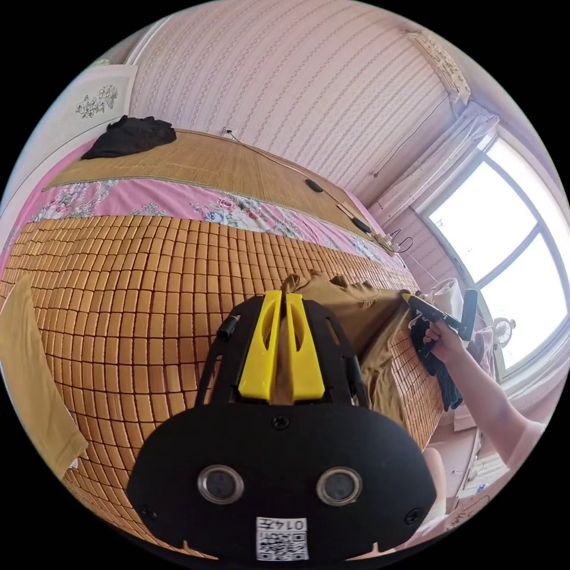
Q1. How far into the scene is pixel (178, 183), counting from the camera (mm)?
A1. 418 mm

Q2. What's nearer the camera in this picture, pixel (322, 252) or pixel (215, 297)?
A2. pixel (215, 297)

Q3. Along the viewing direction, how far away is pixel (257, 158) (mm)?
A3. 862 mm

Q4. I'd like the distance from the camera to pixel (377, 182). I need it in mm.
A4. 1468 mm

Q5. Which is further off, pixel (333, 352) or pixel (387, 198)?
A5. pixel (387, 198)

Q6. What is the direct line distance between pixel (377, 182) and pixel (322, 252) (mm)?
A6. 1630 mm

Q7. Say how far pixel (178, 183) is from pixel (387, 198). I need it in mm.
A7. 1939 mm

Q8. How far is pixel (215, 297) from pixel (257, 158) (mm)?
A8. 1026 mm

